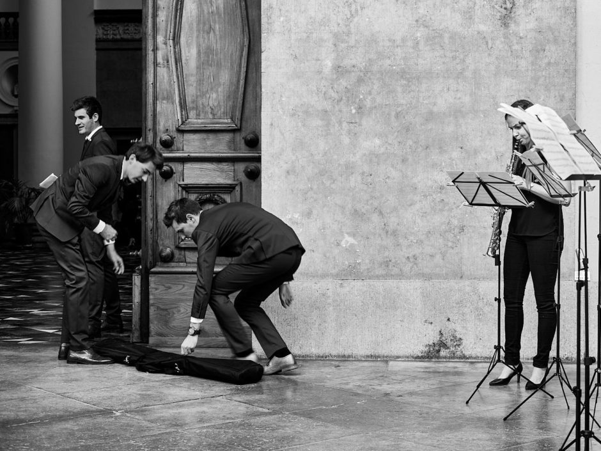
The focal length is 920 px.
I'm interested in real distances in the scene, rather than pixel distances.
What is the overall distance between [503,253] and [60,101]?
698 inches

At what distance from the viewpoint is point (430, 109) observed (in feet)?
22.9

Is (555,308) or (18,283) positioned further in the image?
(18,283)

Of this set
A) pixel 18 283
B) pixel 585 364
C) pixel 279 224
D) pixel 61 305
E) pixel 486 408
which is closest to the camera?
pixel 585 364

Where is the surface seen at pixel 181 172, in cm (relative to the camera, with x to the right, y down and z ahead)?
(-97, -43, 753)

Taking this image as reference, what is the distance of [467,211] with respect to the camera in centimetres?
697

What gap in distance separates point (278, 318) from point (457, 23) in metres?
2.60

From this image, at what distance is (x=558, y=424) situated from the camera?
4934mm

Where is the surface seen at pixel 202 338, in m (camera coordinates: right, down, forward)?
(-0.78, 0.91, 7.41)

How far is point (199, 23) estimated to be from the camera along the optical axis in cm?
749

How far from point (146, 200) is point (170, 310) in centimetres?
93

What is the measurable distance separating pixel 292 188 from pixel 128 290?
17.7ft

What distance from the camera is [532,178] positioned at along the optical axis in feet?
18.6

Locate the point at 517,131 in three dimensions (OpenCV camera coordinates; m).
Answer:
(1.33, -0.58, 5.69)

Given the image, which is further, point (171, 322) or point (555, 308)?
point (171, 322)

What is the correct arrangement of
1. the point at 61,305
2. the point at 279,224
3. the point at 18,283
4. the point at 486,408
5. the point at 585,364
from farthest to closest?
the point at 18,283 → the point at 61,305 → the point at 279,224 → the point at 486,408 → the point at 585,364

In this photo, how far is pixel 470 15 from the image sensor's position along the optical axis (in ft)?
22.6

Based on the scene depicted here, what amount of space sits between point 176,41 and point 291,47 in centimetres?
106

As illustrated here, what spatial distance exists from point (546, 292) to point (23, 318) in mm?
5533

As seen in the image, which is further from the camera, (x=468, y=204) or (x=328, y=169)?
(x=328, y=169)

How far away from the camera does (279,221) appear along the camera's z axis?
652cm

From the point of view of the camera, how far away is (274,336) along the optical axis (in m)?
6.46

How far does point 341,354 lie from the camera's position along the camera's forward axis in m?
7.02
